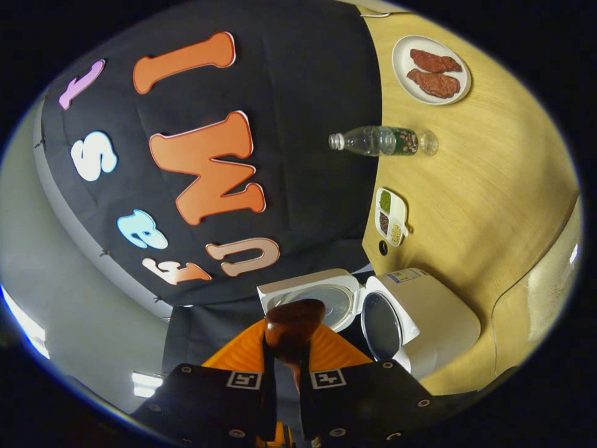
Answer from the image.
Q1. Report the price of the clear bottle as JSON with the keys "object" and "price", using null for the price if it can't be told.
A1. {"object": "clear bottle", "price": null}

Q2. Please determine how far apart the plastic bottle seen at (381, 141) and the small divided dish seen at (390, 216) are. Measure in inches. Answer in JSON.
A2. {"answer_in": 12.6}

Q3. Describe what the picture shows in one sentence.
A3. A gripper holds a shiny brown object near an open white cooker, with a plate of meat, a clear bottle and a small divided dish on a wooden surface beside a black cloth with colorful letters.

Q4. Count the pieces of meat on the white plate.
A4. There are two pieces of meat on the plate.

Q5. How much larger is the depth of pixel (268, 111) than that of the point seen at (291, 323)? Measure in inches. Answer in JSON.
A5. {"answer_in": 12.8}

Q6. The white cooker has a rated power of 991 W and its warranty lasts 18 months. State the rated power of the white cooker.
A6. 991 W

